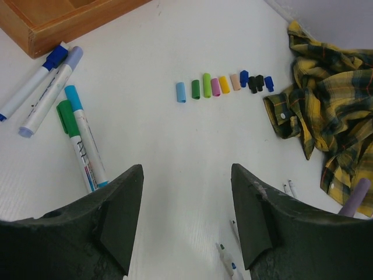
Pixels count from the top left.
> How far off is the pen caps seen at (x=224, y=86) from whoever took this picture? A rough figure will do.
roughly 41 centimetres
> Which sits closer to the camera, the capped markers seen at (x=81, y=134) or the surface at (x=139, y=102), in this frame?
the capped markers seen at (x=81, y=134)
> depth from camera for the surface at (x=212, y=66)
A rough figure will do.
roughly 41 centimetres
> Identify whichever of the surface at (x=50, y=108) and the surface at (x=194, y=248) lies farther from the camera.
the surface at (x=194, y=248)
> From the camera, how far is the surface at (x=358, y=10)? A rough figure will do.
roughly 59 centimetres
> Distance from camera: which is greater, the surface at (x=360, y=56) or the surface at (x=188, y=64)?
the surface at (x=360, y=56)
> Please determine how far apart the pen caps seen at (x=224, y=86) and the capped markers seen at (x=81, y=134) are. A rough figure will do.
roughly 25 centimetres
